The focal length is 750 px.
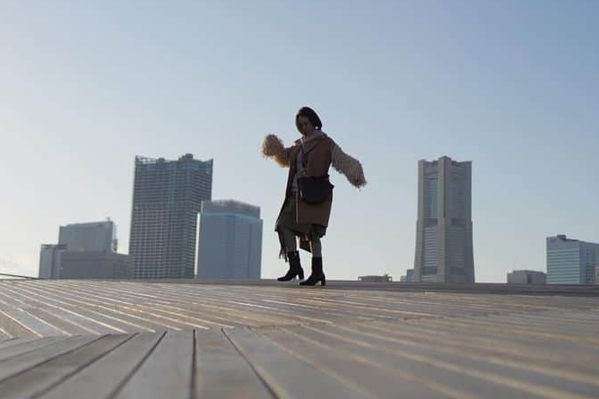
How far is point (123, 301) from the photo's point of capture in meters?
4.43

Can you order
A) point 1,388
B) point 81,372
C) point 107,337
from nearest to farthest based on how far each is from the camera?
point 1,388 < point 81,372 < point 107,337

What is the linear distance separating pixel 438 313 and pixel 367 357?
4.87 feet

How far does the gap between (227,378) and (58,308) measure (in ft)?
9.25

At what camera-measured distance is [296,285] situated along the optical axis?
24.2 feet

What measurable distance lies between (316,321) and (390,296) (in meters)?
2.19

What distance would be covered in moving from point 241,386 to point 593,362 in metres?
0.57

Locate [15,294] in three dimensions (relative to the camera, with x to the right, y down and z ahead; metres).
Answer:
(-2.05, 0.68, 5.54)

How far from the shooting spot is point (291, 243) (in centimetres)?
808

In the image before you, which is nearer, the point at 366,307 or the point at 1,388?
the point at 1,388

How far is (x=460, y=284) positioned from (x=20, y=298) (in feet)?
14.9

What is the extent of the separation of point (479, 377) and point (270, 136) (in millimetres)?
7469

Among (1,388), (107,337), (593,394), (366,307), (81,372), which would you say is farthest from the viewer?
(366,307)

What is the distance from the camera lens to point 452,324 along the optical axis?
229cm

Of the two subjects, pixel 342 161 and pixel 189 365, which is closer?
pixel 189 365

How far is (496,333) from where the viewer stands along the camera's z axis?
1.87m

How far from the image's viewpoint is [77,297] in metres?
5.11

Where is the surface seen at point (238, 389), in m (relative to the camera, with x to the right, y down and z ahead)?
(-0.09, 0.27, 1.11)

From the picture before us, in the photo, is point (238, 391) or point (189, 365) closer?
point (238, 391)

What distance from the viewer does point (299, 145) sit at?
804 cm

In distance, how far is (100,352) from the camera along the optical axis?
5.56 ft

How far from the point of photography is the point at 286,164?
8505mm

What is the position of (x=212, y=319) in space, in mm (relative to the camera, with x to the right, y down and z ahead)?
(-327, 449, 2856)
